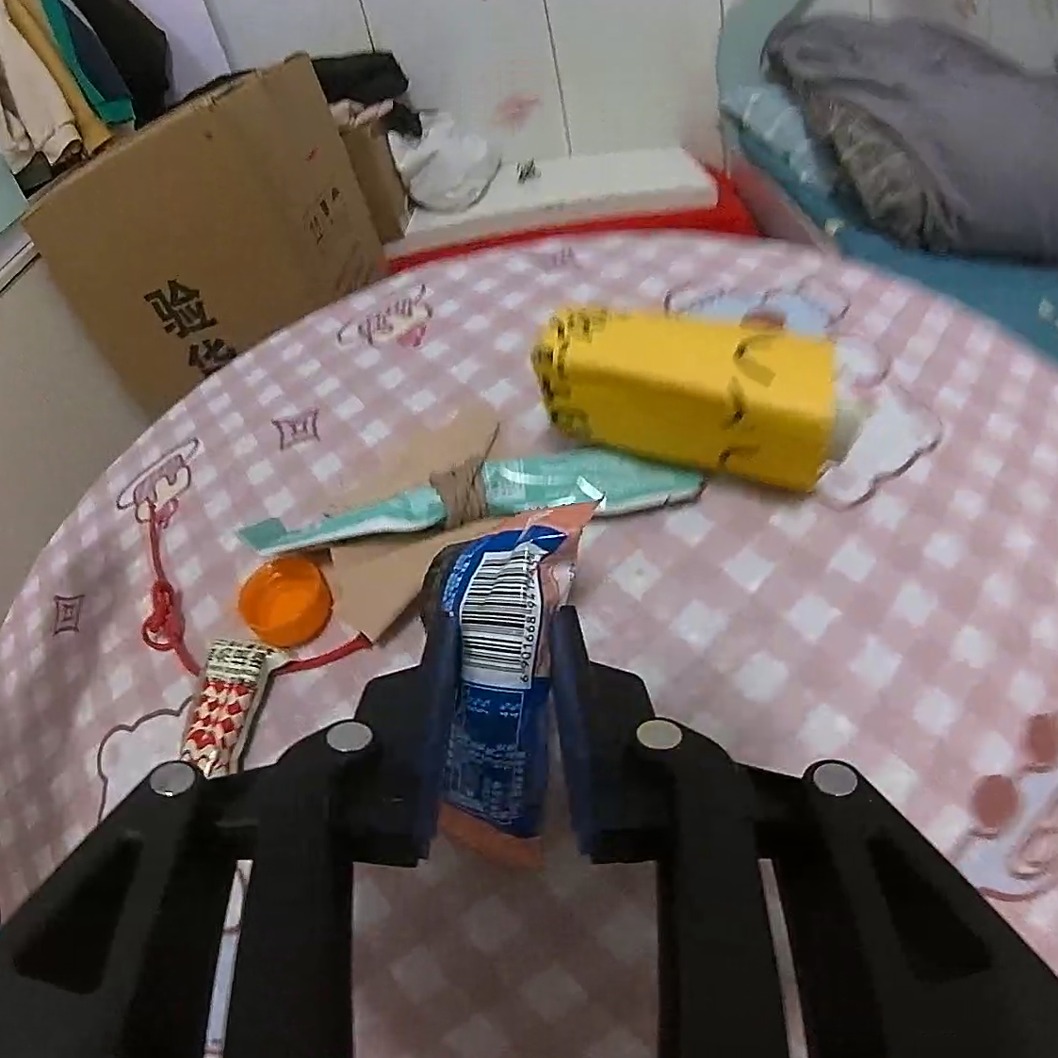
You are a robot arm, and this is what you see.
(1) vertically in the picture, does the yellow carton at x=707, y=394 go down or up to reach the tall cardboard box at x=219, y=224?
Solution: up
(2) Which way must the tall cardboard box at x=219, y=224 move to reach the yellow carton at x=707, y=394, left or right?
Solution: right
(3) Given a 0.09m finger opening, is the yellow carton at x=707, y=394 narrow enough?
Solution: yes
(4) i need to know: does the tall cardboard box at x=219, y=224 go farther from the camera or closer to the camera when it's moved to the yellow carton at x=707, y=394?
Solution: closer
